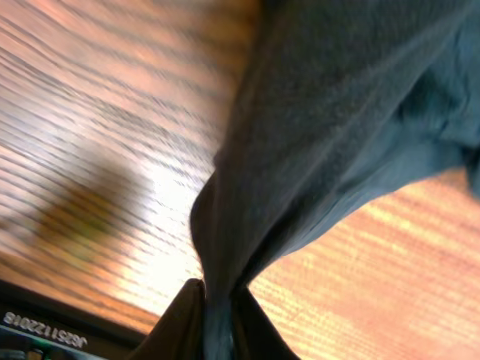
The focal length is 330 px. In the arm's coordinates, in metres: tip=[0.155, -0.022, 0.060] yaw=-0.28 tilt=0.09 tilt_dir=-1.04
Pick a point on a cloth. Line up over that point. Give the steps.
Cloth: at (387, 95)
Going straight down, the gripper lands at: (206, 172)
Gap right in the image ~ 0.084 m
Gap up in the image ~ 0.037 m
Image right, in the arm's axes = (cos(yaw), sin(yaw)) = (cos(-0.28), sin(-0.28)) = (0.961, -0.276)
Image up, in the arm's axes = (-sin(yaw), cos(yaw)) = (0.276, 0.961)
Move = gap right * image right + gap up * image up = 0.084 * (0.961, -0.276) + 0.037 * (0.276, 0.961) = (0.091, 0.012) m
Target = tip + move = (0.155, -0.022) + (0.091, 0.012) = (0.246, -0.010) m
Distance to move = sqrt(0.091**2 + 0.012**2) = 0.092 m
Lined up to begin with (within 0.02 m)? 0.092 >= 0.02, so no
